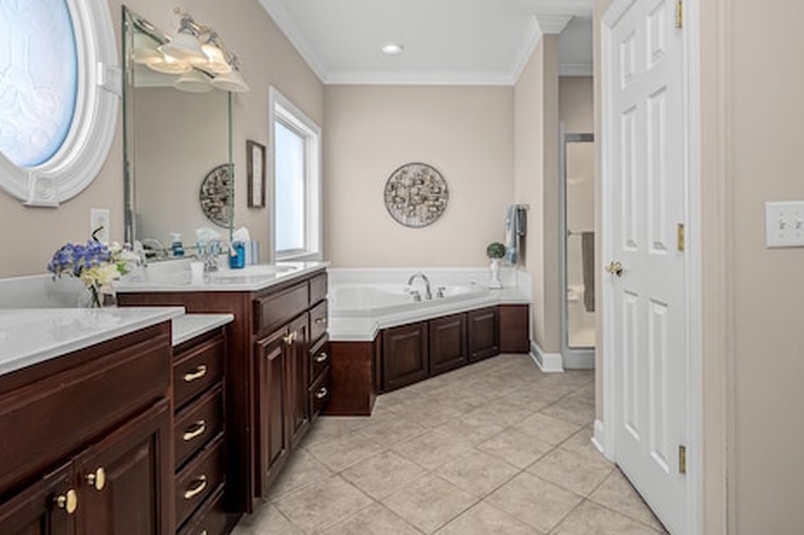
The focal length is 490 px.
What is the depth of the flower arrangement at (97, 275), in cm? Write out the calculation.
Edge pixels: (48, 263), (115, 299)
Physical size: about 21.4 cm
Size in the image = sqrt((115 - 48)^2 + (299 - 263)^2) = 76 px
Depth = focal length * physical size / size in the image = 490 * 21.4 / 76 = 138.0 cm
